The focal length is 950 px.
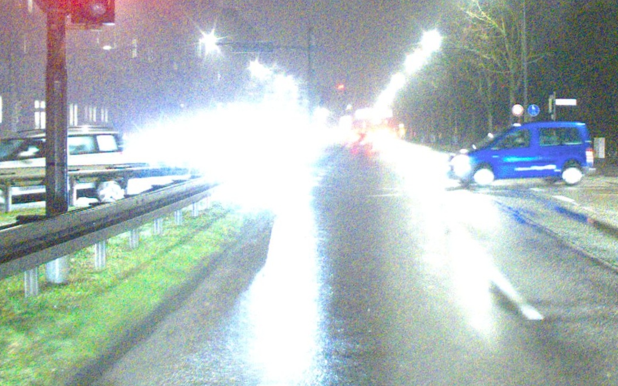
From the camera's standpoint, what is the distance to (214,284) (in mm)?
10030

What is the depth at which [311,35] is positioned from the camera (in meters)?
45.1

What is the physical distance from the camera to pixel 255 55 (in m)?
41.8

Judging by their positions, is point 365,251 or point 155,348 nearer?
point 155,348

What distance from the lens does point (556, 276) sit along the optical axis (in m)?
10.5

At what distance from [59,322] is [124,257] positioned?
3.49 m

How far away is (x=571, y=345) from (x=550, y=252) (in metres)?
5.92

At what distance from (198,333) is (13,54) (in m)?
41.0

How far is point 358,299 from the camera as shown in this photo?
30.3 feet

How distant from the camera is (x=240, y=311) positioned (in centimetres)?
862

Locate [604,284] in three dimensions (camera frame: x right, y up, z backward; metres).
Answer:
(3.16, -0.94, -10.02)

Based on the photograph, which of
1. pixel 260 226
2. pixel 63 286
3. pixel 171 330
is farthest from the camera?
pixel 260 226

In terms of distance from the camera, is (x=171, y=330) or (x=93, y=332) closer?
(x=93, y=332)

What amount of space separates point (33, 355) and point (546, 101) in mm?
48395

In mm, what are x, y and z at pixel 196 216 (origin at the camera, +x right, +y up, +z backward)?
(-1735, -341, -15005)

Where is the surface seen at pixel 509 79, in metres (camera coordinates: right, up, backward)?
(11.12, 5.99, -51.98)

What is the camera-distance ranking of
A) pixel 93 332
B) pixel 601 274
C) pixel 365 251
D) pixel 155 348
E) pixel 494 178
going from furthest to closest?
pixel 494 178 > pixel 365 251 > pixel 601 274 > pixel 155 348 > pixel 93 332

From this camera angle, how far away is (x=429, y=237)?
14.5 meters

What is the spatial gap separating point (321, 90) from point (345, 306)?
33.7 meters

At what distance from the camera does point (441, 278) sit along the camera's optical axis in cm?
1050

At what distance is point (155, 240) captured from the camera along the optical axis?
11.8 metres

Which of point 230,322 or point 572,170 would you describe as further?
point 572,170

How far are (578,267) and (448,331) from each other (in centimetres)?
415
